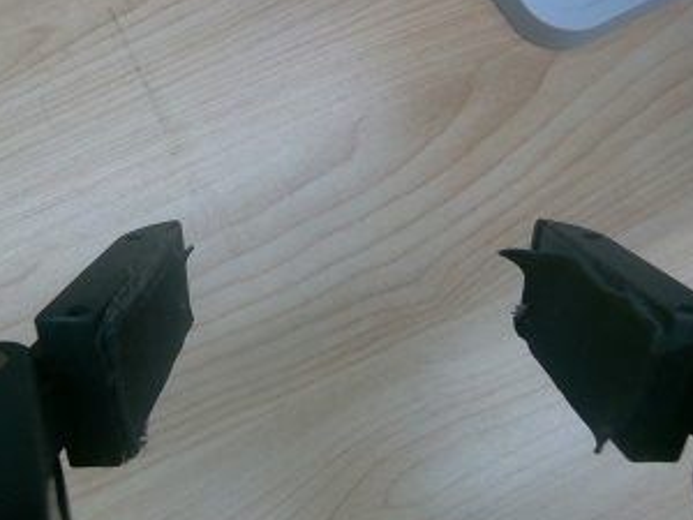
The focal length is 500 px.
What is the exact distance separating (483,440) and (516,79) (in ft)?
0.461

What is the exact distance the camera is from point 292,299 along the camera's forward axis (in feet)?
0.597

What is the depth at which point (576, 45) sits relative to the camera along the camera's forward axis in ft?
0.689

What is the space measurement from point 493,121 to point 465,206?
3.8 centimetres

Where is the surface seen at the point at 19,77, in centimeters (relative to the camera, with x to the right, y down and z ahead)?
(-13.3, -7.4, 19.7)

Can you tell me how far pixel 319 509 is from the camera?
167mm

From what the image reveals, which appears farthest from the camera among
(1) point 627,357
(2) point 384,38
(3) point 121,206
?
(2) point 384,38

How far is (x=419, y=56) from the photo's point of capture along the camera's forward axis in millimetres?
207

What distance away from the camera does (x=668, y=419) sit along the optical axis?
78 millimetres

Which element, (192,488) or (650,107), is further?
(650,107)

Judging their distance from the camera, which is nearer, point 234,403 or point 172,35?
point 234,403

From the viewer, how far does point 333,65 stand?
0.204 m

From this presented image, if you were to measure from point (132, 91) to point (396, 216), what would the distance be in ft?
0.382

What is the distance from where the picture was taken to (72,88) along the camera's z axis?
197 mm

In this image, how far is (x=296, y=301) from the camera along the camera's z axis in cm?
18.2

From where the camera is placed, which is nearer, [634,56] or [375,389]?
[375,389]

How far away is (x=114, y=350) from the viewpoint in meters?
0.073

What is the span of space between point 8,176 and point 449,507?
0.665ft

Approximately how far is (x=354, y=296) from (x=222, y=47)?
0.116 m

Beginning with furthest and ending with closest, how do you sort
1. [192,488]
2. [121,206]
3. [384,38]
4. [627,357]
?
[384,38], [121,206], [192,488], [627,357]

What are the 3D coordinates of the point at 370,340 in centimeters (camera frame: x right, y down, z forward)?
(0.8, 2.9, 18.0)

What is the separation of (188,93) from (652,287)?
0.178 meters

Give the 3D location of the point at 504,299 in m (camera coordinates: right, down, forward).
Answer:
(0.058, 0.014, 0.186)
